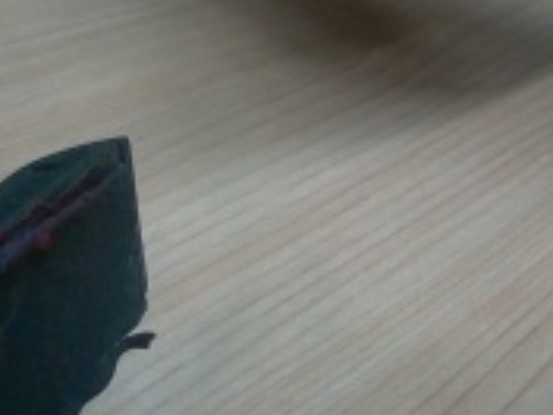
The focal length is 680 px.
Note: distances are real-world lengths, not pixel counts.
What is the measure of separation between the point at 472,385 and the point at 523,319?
2.1 cm

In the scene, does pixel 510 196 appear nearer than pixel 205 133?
Yes

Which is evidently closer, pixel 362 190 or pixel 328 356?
pixel 328 356

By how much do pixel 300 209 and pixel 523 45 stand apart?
0.112 meters

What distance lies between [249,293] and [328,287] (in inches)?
0.71

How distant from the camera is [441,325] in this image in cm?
15.1

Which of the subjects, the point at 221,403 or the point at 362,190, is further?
the point at 362,190

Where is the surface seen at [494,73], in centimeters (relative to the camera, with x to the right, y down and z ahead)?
(7.4, -4.5, 22.1)

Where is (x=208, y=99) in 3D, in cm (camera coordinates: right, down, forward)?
(-2.1, -3.5, 22.4)

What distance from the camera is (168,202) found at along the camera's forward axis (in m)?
0.191

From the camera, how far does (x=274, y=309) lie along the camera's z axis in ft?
0.526

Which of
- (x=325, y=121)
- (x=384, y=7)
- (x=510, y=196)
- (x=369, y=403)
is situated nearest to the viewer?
(x=369, y=403)

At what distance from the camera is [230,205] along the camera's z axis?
187 mm

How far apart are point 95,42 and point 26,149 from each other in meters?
0.061

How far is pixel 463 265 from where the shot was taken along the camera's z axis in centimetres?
16.3

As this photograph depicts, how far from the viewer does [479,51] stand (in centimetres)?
23.2

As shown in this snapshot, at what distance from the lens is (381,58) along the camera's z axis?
23.4 cm

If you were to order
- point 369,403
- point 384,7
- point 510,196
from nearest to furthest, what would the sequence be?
point 369,403 → point 510,196 → point 384,7

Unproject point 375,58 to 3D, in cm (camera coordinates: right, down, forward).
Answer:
(3.5, -5.2, 23.4)

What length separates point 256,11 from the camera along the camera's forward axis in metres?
0.266

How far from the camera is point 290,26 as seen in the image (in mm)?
255

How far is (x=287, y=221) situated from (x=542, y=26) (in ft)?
0.440
